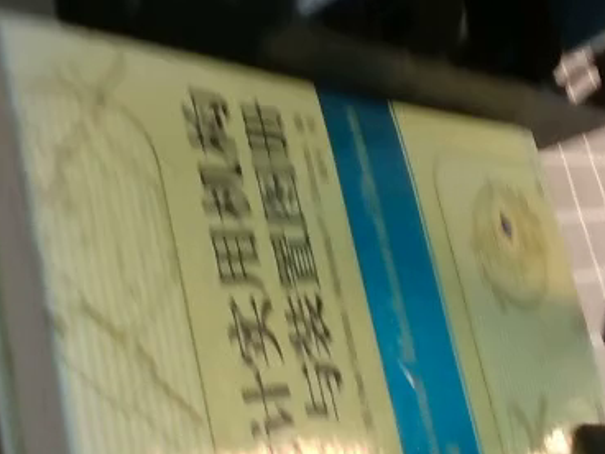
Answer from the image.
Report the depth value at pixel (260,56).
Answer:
11.8 in
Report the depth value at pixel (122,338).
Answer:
9.1 in
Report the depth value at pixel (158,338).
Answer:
9.4 in
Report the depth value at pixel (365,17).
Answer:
14.7 in
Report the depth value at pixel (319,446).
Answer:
10.5 in
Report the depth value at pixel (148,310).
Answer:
9.4 in
